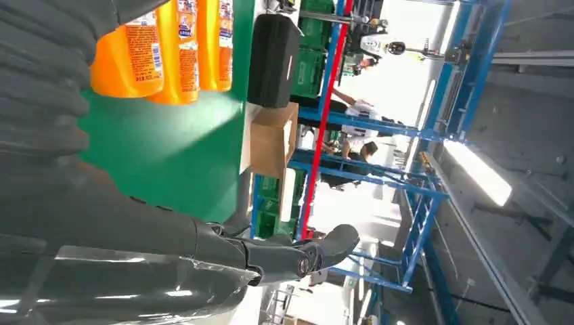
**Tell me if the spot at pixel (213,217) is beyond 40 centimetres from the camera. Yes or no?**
yes

